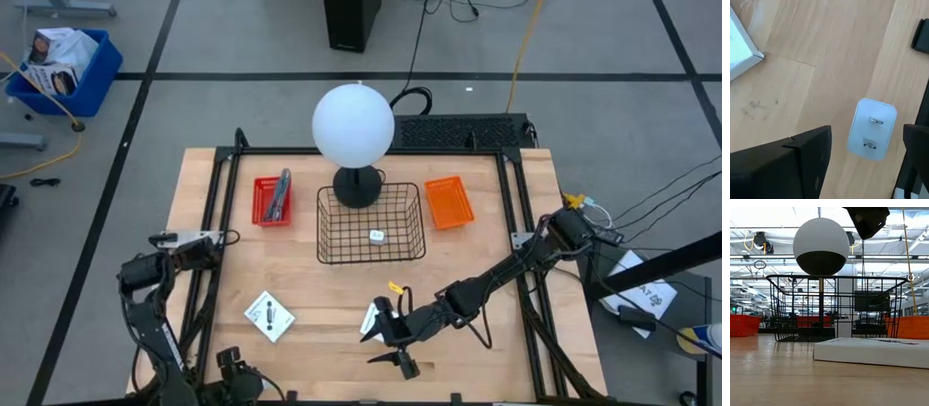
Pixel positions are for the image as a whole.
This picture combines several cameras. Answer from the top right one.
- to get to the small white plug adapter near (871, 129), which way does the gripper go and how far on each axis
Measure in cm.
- right by 0.3 cm, up by 0.3 cm, back by 0.4 cm
